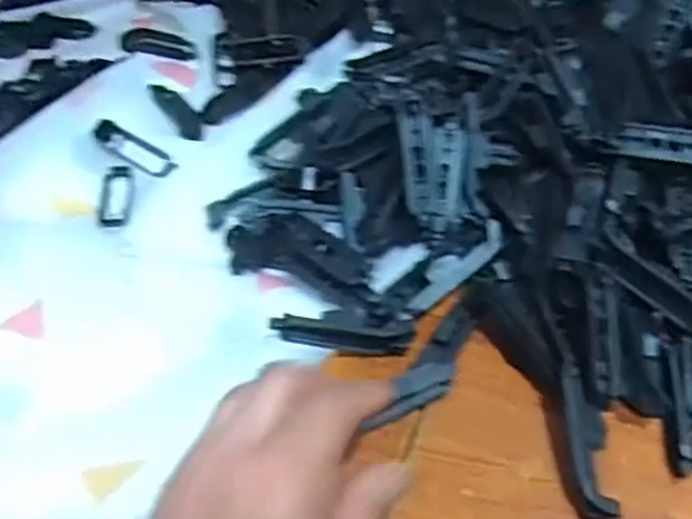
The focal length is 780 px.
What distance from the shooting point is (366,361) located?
1.365 feet

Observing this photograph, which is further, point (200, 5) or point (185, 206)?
point (200, 5)

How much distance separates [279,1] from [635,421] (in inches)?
15.36

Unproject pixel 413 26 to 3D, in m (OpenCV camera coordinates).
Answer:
(0.050, -0.171, 0.573)

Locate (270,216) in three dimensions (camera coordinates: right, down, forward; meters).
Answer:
(-0.044, -0.025, 0.461)

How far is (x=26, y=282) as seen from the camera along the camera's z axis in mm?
438

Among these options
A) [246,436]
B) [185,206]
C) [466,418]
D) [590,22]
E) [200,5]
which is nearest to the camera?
[246,436]

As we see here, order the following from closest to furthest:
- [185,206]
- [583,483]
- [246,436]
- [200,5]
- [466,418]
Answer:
[246,436] → [583,483] → [466,418] → [185,206] → [200,5]

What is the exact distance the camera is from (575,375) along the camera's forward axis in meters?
0.373

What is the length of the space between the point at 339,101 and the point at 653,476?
0.273 meters

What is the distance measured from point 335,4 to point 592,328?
33.5 centimetres

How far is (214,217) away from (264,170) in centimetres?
4.9

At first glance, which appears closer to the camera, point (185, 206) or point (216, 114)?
point (185, 206)

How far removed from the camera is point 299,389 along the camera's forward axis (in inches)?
11.87

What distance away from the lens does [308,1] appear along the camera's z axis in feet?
1.924

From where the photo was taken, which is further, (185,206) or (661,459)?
(185,206)

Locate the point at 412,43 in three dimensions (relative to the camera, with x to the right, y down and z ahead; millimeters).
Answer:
(48, -156, 563)

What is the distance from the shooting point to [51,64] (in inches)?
23.11

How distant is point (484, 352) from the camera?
40.9 cm

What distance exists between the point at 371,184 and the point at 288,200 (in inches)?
2.19

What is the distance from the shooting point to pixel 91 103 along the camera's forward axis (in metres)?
0.527

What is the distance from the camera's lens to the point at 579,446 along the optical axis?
1.173ft

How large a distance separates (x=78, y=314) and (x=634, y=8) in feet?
1.288
